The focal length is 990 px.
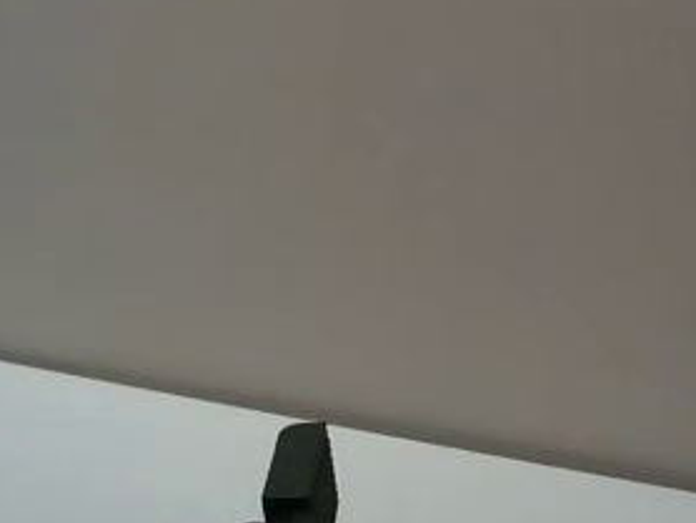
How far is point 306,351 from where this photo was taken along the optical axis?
482mm

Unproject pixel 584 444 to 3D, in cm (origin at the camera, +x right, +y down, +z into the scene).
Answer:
(10.6, 8.2, 43.6)

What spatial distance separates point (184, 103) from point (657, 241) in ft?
0.705

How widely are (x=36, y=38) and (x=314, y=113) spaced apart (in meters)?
0.141

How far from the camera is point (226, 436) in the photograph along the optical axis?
0.482m

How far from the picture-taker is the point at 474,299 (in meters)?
0.428

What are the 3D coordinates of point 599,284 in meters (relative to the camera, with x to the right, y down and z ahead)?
(0.104, 0.009, 0.398)

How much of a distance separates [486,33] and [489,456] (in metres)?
0.195

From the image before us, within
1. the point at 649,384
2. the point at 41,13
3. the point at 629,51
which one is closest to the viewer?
the point at 629,51

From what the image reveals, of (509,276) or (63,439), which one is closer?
(509,276)

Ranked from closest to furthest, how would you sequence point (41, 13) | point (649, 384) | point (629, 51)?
point (629, 51) → point (649, 384) → point (41, 13)

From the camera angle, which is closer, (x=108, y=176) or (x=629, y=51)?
(x=629, y=51)

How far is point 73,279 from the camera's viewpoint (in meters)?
0.527

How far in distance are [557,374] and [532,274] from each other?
4.9 cm

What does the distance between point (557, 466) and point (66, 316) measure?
26.3cm

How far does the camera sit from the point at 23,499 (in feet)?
1.495

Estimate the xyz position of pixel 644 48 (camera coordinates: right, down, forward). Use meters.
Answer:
(0.109, -0.078, 0.346)

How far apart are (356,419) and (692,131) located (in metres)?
0.221

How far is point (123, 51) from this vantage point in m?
0.450

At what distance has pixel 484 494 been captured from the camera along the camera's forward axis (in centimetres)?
43.2

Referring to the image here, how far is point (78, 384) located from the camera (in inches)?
20.67

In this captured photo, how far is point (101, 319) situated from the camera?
53.0cm

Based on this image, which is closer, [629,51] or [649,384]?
[629,51]
